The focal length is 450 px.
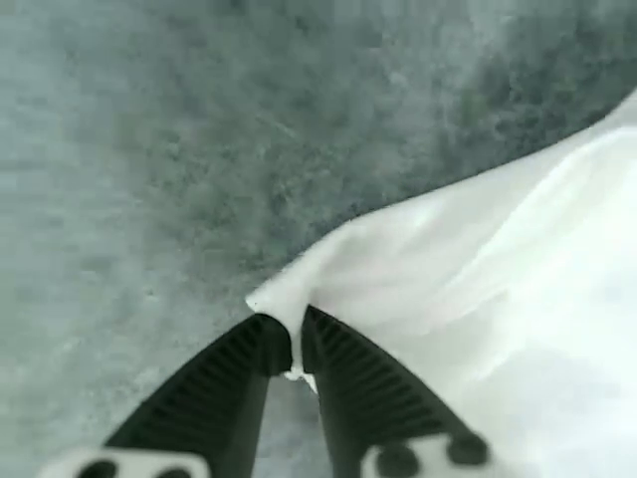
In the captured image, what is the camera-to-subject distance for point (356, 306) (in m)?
0.137

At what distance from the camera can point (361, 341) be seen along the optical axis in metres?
0.112

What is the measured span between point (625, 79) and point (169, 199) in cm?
13.2

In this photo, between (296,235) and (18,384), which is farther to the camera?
(18,384)

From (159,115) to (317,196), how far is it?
0.052 meters

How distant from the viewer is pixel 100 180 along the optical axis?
0.455 ft

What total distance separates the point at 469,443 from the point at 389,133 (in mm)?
83

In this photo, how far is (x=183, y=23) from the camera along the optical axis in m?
0.124

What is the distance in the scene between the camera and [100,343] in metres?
0.154

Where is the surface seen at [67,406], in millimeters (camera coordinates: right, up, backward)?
(-90, -60, -162)

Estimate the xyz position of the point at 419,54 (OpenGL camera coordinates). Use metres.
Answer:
(0.028, 0.050, -0.121)

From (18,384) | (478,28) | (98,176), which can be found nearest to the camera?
(478,28)

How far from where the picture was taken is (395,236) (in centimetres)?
12.7

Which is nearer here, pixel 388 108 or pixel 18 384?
pixel 388 108

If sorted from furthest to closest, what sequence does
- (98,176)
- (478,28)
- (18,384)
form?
(18,384), (98,176), (478,28)

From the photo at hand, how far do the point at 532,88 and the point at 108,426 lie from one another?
0.176 meters

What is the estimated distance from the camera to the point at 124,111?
0.434ft

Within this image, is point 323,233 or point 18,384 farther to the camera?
point 18,384

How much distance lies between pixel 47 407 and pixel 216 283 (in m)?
0.082

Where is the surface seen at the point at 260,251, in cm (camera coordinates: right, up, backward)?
(-1.8, -0.3, -14.1)

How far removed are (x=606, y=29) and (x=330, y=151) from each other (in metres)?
0.078

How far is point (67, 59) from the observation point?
129mm

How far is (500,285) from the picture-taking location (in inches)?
5.43
